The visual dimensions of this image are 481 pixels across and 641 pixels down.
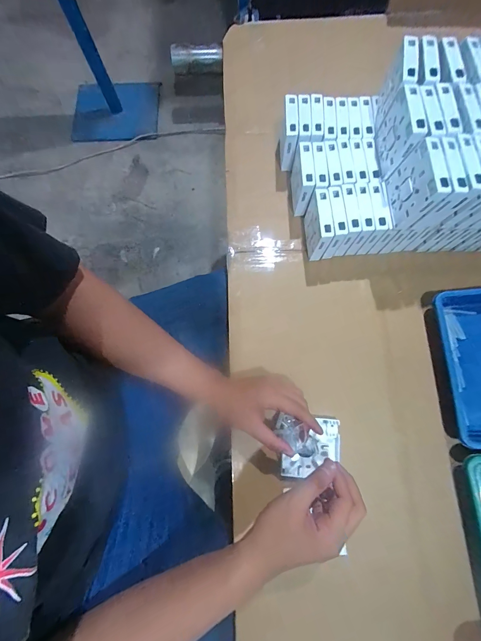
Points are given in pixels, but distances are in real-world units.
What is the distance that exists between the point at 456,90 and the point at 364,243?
0.224 m

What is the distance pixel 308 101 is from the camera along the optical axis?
0.501 meters

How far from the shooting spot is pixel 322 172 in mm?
467

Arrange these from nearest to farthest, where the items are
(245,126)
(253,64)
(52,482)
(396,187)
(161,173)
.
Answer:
1. (52,482)
2. (396,187)
3. (245,126)
4. (253,64)
5. (161,173)

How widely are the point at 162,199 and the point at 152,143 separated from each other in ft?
1.184

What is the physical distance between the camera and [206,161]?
56.87 inches

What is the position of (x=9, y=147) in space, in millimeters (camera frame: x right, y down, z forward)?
(-1249, -935, 1548)

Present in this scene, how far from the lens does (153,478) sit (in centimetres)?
41.6

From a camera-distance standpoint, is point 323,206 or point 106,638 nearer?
point 106,638

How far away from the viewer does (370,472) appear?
1.706 ft

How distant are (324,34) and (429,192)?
23.40 inches

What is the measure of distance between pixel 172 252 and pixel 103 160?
617mm

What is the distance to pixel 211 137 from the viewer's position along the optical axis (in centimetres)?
148.7

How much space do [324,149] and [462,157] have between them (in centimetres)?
20.0

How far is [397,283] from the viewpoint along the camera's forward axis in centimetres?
51.3

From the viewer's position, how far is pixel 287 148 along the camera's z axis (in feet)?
1.690

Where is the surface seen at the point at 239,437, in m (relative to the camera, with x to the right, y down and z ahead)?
(-0.001, 0.185, 0.452)

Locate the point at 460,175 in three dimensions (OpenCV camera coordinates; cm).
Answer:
(27.5, -18.1, 35.7)

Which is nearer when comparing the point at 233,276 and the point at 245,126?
the point at 233,276

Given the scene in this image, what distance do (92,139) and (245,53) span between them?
1.227m

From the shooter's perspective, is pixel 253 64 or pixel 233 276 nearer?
pixel 233 276

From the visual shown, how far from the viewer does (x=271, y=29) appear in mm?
663

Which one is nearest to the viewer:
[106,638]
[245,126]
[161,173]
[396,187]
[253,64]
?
[106,638]
